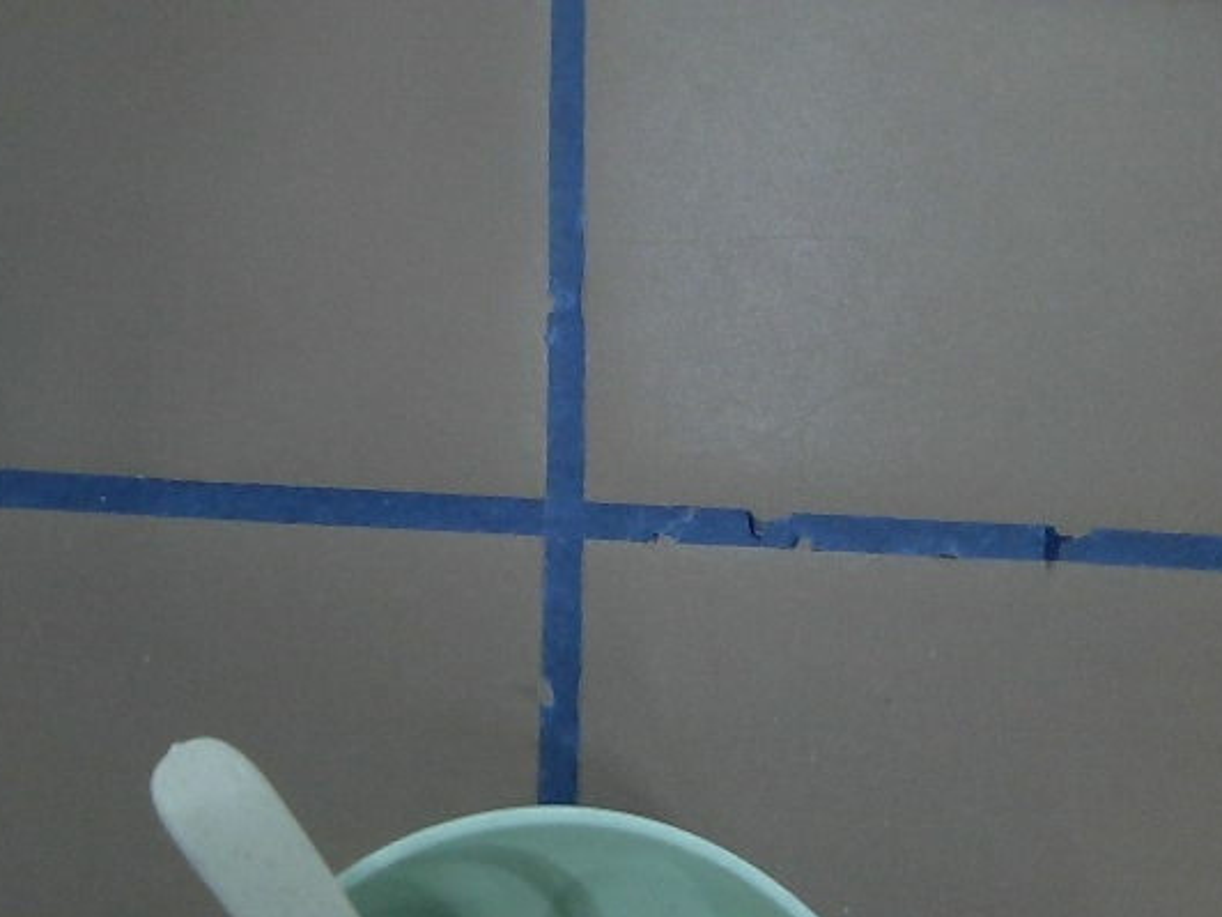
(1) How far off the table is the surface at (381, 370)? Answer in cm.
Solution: It's 0.0 centimetres up.
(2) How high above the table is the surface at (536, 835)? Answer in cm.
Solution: Its height is 3.8 centimetres.
